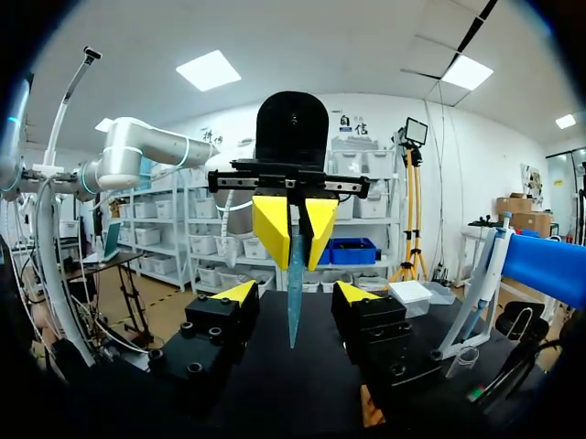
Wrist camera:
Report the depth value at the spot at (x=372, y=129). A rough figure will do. 85in
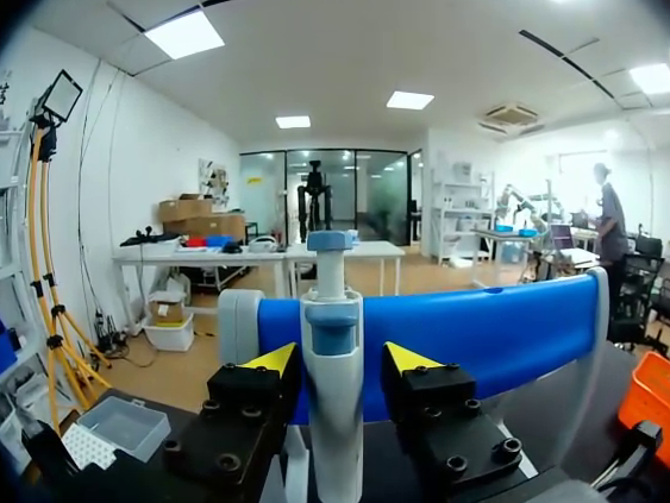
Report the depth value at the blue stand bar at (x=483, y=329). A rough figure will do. 5in
